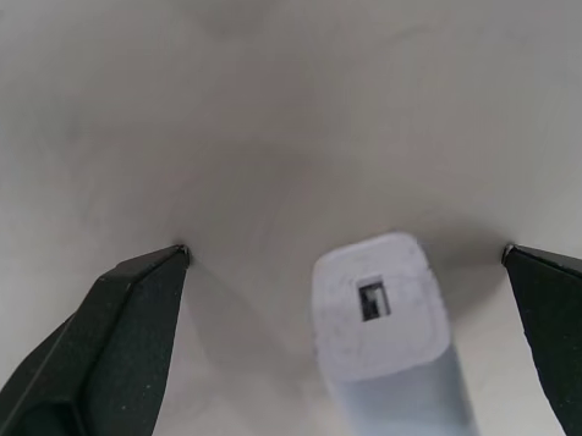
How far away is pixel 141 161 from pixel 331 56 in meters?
0.04

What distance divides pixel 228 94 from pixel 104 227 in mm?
38

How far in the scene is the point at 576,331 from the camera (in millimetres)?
76

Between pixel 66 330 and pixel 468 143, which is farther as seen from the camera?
pixel 468 143

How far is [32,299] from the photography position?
106mm

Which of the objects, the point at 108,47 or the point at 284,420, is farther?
the point at 284,420

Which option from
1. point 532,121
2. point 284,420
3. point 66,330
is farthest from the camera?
point 284,420

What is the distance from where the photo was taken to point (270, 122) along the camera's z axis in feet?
0.28

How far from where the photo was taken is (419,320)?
3.07 inches

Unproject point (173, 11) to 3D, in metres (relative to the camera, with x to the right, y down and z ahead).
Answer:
(-0.019, -0.033, 0.077)

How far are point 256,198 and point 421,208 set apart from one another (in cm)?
3.2

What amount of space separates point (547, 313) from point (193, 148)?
0.228 feet

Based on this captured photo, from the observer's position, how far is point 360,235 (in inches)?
3.81

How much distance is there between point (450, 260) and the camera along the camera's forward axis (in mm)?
100

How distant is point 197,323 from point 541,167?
0.256ft

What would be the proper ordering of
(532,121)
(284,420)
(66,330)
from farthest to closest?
(284,420) → (532,121) → (66,330)

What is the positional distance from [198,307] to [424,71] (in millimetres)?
66

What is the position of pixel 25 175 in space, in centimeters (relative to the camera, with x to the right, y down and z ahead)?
(-5.0, -0.8, 9.1)

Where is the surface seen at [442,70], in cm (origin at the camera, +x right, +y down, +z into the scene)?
(2.5, -2.5, 8.1)

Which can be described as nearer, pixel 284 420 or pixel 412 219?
pixel 412 219

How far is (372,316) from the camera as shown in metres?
0.08

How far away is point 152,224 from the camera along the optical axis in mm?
96

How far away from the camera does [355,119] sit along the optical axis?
8.6 cm
